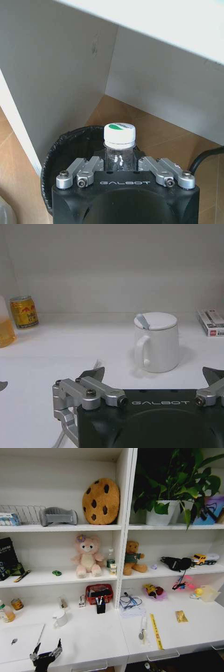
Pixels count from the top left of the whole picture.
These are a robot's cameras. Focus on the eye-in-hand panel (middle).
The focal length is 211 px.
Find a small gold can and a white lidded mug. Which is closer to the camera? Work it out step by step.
Small gold can: at (24, 311), depth ≈ 62.0 cm
White lidded mug: at (155, 342), depth ≈ 38.5 cm
Compare the depths: 38.5 < 62.0
Closer: white lidded mug
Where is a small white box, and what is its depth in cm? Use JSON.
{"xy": [214, 323], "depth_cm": 56.5}
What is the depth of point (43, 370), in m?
0.410
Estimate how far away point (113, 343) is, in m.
0.535
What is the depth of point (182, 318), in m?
0.665
